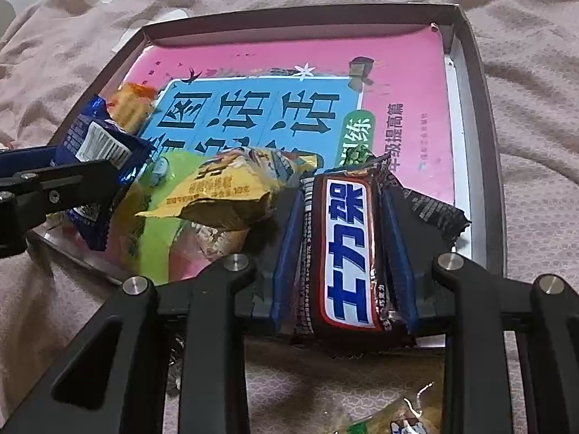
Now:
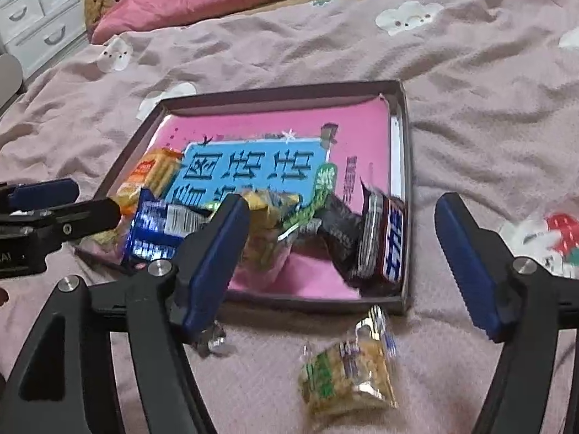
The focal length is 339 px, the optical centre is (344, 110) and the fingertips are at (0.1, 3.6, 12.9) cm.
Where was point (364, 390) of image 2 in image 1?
out of view
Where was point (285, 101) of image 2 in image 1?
[302, 28]
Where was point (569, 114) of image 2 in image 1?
out of view
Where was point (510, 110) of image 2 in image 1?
out of view
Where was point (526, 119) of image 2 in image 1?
out of view
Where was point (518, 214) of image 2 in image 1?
out of view
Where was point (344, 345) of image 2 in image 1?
[400, 426]
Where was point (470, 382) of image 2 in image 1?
out of view
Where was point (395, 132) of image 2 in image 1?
[452, 75]
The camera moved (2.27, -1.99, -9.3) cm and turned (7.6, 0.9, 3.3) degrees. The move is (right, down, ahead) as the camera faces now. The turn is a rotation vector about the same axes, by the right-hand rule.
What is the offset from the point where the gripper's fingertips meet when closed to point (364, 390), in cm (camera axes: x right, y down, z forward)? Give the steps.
In image 1: out of view, so can't triangulate
Estimated depth: about 12.6 cm
Right of the camera: about 1.0 cm
Down from the camera: about 14.0 cm
Offset = (right, down, depth) - fingertips = (1.0, 14.0, 12.6) - (0.1, 3.6, 12.9) = (0.9, 10.4, -0.3) cm
Would closing now pinch that exact spot? no
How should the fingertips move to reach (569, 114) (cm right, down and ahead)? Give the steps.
In image 1: out of view, so can't triangulate
Estimated depth: about 27.1 cm
Right of the camera: about 21.3 cm
Down from the camera: about 0.4 cm
Offset = (right, down, depth) - fingertips = (21.3, 0.4, 27.1) - (0.1, 3.6, 12.9) = (21.2, -3.2, 14.2) cm
Would closing now pinch that exact spot? no
